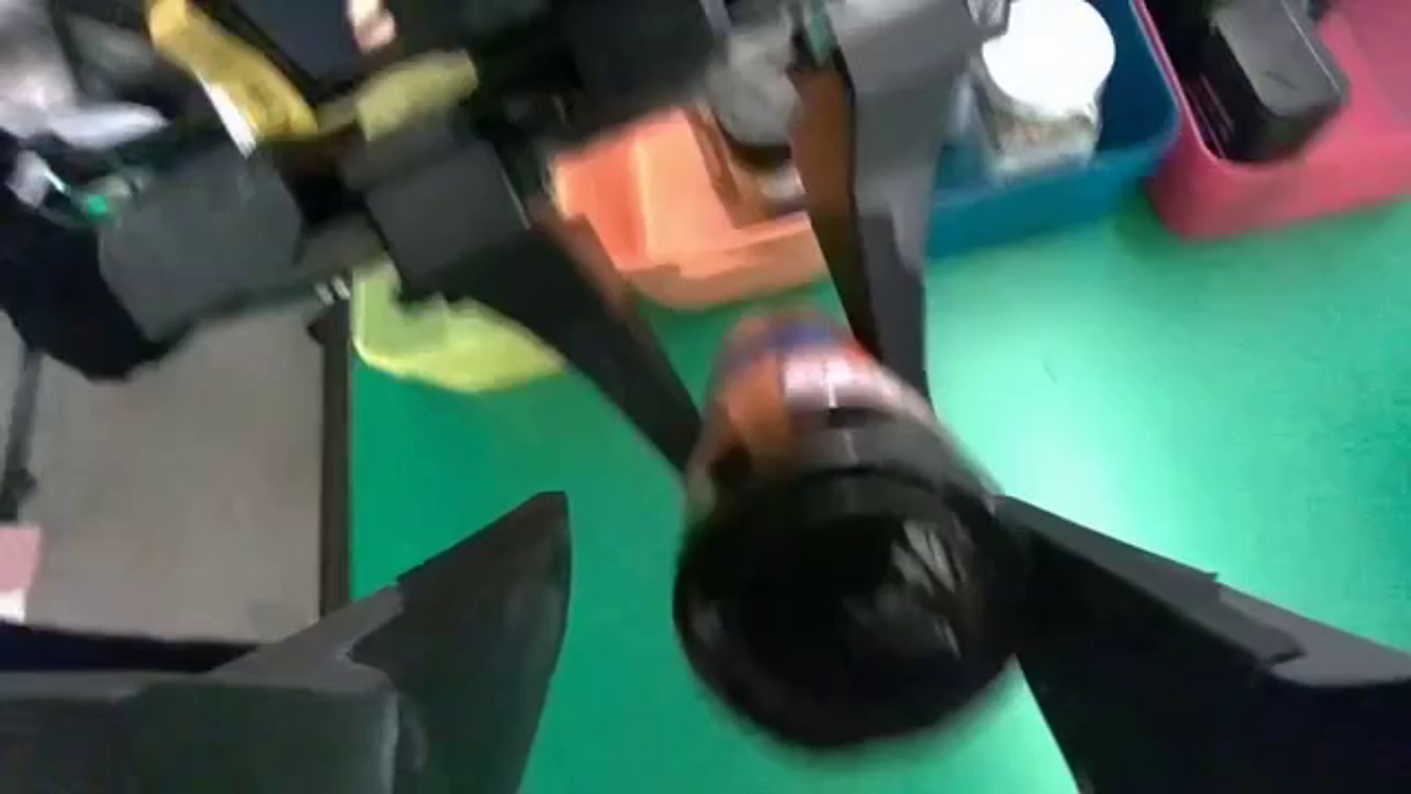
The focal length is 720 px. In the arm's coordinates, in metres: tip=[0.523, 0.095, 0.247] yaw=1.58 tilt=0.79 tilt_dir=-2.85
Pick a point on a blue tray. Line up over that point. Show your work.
Blue tray: pixel (986, 212)
Going straight down, the gripper lands at: (782, 524)
Offset right in the image ~ 0.067 m
Offset up in the image ~ 0.183 m
Image right, in the arm's axes = (cos(yaw), sin(yaw)) = (cos(1.58), sin(1.58)) = (-0.009, 1.000)
Image up, in the arm's axes = (-sin(yaw), cos(yaw)) = (-1.000, -0.009)
Move = offset right * image right + offset up * image up = 0.067 * (-0.009, 1.000) + 0.183 * (-1.000, -0.009) = (-0.184, 0.065) m
New position = tip + move = (0.523, 0.095) + (-0.184, 0.065) = (0.339, 0.160) m
Length of the move = sqrt((-0.184)**2 + 0.065**2) = 0.195 m
Lined up to begin with (within 0.02 m)? 0.195 >= 0.02, so no
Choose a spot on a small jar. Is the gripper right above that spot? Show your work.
Small jar: pixel (1046, 65)
Going straight down, the gripper lands at: (782, 524)
Offset right in the image ~ 0.087 m
Offset up in the image ~ 0.197 m
Image right, in the arm's axes = (cos(yaw), sin(yaw)) = (cos(1.58), sin(1.58)) = (-0.009, 1.000)
Image up, in the arm's axes = (-sin(yaw), cos(yaw)) = (-1.000, -0.009)
Move = offset right * image right + offset up * image up = 0.087 * (-0.009, 1.000) + 0.197 * (-1.000, -0.009) = (-0.198, 0.085) m
New position = tip + move = (0.523, 0.095) + (-0.198, 0.085) = (0.325, 0.180) m
Length of the move = sqrt((-0.198)**2 + 0.085**2) = 0.215 m
Lined up (within 0.02 m)? 0.215 >= 0.02, so no
